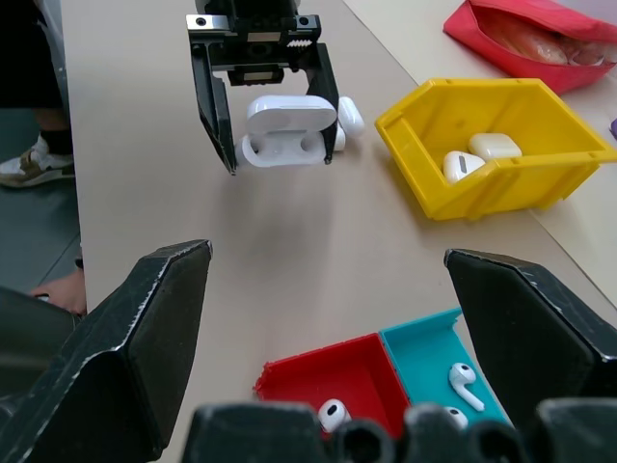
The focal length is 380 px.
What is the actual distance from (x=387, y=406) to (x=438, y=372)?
0.153ft

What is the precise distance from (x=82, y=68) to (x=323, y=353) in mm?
355

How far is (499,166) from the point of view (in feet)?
0.912

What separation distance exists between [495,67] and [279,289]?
0.497 m

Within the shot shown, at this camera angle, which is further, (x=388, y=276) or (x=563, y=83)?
(x=563, y=83)

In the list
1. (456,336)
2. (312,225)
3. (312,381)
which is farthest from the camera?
(312,225)

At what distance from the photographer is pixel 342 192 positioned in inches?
13.19

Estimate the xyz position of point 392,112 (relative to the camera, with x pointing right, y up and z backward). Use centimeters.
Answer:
(8.3, 11.0, -35.2)

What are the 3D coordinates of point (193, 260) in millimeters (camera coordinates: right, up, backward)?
(-25, -7, -88)

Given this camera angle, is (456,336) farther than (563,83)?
No

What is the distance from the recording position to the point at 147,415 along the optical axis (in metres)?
0.062

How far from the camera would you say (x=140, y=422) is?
6.3 centimetres

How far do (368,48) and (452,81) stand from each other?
204 mm

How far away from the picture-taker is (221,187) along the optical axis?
0.312 m

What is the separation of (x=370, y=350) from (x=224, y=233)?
0.134 meters

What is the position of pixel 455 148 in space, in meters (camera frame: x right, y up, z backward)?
(0.161, 0.088, -0.402)

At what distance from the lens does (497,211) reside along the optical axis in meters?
0.347

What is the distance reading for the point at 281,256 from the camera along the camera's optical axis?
11.12 inches

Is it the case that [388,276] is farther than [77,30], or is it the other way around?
[77,30]

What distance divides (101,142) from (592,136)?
43.0 cm

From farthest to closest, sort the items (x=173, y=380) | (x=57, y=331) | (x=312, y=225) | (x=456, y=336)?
(x=57, y=331) > (x=312, y=225) > (x=456, y=336) > (x=173, y=380)

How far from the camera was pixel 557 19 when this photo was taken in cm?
49.4

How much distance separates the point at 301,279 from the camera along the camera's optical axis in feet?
0.898
